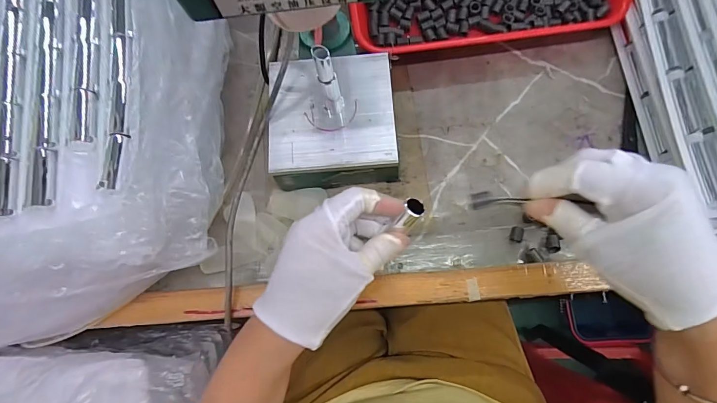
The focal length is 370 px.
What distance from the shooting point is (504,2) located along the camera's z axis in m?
0.418

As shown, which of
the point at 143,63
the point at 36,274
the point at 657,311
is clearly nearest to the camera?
the point at 657,311

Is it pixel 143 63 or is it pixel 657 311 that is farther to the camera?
pixel 143 63

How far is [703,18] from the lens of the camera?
0.326 meters

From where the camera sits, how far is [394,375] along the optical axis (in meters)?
0.397

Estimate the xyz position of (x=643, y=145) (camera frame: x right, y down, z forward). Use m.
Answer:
(0.297, -0.058, 0.378)

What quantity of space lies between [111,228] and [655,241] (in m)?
0.347

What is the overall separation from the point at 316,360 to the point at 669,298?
0.319 metres

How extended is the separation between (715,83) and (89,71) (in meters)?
0.542

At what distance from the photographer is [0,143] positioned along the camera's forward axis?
12.13 inches

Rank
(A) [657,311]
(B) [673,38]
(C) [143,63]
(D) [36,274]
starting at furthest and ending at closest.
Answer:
(B) [673,38], (C) [143,63], (D) [36,274], (A) [657,311]

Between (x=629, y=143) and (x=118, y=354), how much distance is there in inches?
21.82

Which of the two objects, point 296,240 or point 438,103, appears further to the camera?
point 438,103

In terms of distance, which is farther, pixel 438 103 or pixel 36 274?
pixel 438 103

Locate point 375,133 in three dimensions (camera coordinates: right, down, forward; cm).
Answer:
(1.6, -6.5, 35.4)

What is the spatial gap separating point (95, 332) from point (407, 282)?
1.373 ft

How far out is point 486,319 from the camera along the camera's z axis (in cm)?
41.5

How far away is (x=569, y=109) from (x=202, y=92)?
1.224ft

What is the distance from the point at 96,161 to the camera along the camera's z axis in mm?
301

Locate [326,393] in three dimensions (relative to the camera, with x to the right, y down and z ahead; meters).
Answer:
(-0.033, 0.199, 0.384)

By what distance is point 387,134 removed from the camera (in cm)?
35.1

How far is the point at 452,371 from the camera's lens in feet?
1.275

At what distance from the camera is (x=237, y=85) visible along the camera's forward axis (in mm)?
441
